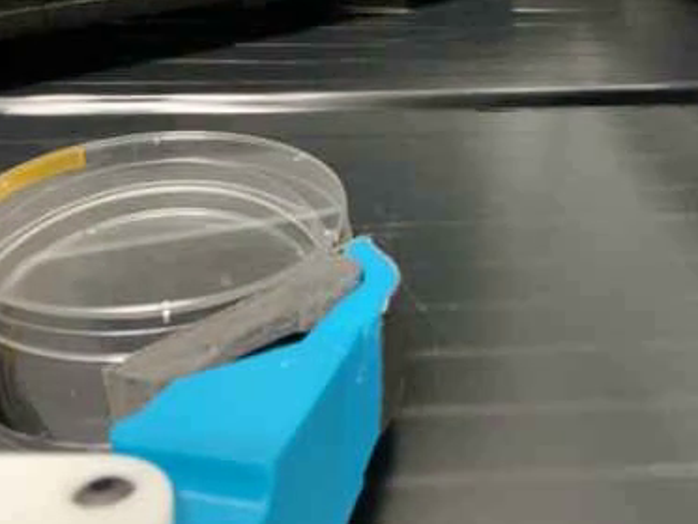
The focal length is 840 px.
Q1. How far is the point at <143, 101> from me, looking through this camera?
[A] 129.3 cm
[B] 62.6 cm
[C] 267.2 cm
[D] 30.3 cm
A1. D

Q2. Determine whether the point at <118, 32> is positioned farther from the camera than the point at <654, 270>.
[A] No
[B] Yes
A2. B

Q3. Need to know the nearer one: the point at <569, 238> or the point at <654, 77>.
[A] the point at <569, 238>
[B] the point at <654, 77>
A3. A

